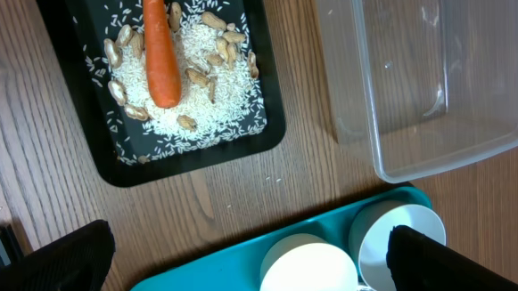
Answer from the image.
Which way should the gripper move sideways to back away from the carrot at 164,76, left or right, from the camera's view?
Right.

Hit the black tray at 122,174 sideways toward the farthest side edge of the frame. Which way is that, right or left?
Right.

In the camera view, is neither 'the gripper is right of the carrot at 164,76' nor 'the carrot at 164,76 is left of the gripper' false?
Yes.

